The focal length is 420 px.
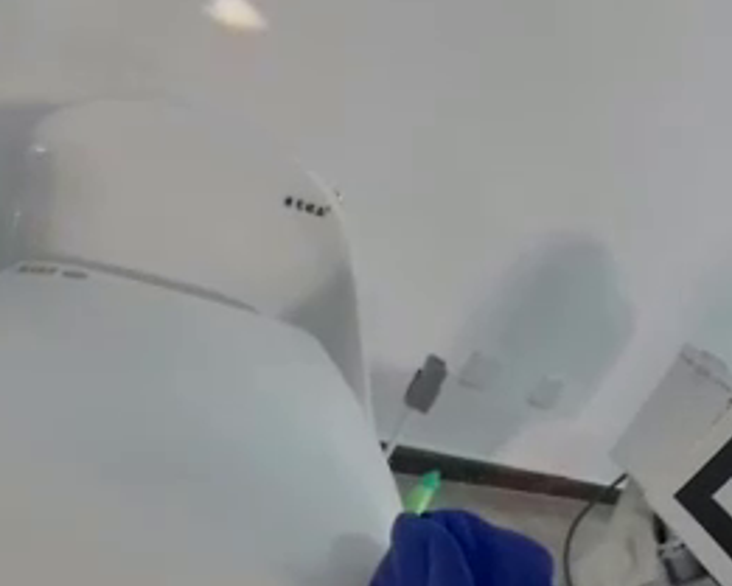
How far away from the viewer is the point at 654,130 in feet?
3.07

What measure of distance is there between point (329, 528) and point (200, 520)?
0.08 metres

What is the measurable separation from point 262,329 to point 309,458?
16.4cm

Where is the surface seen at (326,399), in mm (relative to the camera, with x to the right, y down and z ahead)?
(-34, 90, 355)

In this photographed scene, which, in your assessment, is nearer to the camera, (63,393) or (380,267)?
(63,393)

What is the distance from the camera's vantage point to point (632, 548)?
0.89 m

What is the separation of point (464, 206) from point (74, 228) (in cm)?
70.3

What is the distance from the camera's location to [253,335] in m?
0.39

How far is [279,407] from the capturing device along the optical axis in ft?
1.02

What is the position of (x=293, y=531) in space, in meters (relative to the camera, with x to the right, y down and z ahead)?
(-0.044, 0.138, 0.218)

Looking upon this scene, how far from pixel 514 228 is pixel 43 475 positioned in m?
0.94

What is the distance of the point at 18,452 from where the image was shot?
180 millimetres

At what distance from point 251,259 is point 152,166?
139mm

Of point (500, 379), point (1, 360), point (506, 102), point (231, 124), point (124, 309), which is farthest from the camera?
point (500, 379)

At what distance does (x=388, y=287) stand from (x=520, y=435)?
2.151 feet

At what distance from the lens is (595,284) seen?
1053 millimetres

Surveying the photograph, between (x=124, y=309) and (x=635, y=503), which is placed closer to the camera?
(x=124, y=309)

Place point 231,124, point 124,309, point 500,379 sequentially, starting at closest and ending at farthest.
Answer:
1. point 124,309
2. point 231,124
3. point 500,379

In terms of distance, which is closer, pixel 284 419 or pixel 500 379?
pixel 284 419

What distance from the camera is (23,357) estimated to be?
0.24m

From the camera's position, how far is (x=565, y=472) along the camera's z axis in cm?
129.9

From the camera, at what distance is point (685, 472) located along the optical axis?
110 mm

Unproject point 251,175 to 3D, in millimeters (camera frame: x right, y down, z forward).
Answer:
(-121, -129, 464)
